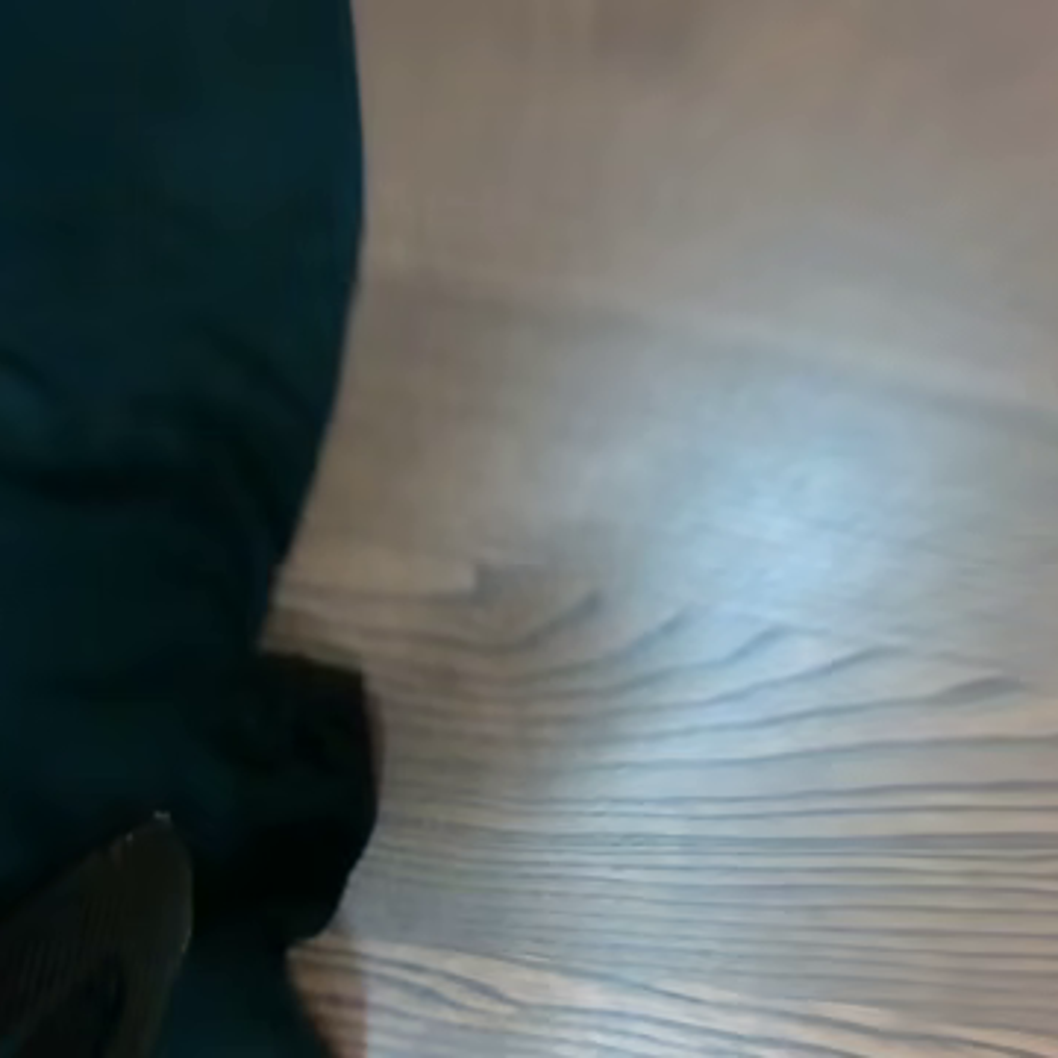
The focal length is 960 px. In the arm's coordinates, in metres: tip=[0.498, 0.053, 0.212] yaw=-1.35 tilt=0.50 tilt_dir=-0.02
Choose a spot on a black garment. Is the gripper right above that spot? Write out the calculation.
Black garment: pixel (45, 177)
Going straight down, the gripper lands at: (556, 655)
Error right in the picture ≈ -0.148 m
Error up in the picture ≈ 0.140 m
Picture right, in the arm's axes = (cos(yaw), sin(yaw)) = (cos(-1.35), sin(-1.35)) = (0.219, -0.976)
Picture up, in the arm's axes = (-sin(yaw), cos(yaw)) = (0.976, 0.219)
Move = error right × picture right + error up × picture up = -0.148 × (0.219, -0.976) + 0.140 × (0.976, 0.219) = (0.104, 0.175) m
Goal = tip + move = (0.498, 0.053) + (0.104, 0.175) = (0.602, 0.228) m
Distance to move = √(0.104² + 0.175²) = 0.204 m
Lined up (within 0.02 m)? 0.204 ≥ 0.02, so no
